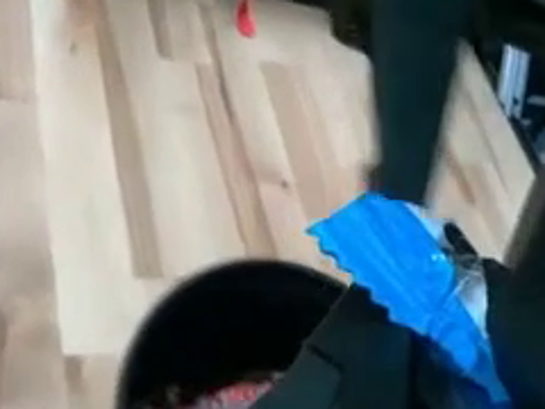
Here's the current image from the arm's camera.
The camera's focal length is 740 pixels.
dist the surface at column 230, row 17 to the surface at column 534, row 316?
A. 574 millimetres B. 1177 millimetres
A
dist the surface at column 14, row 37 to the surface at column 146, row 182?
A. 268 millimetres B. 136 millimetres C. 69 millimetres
B
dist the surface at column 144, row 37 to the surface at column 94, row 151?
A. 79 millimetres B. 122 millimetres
B
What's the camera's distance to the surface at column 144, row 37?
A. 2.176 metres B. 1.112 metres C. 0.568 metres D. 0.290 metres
C
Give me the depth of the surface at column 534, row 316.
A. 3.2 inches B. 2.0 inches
A
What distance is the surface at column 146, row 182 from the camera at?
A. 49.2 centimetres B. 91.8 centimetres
A
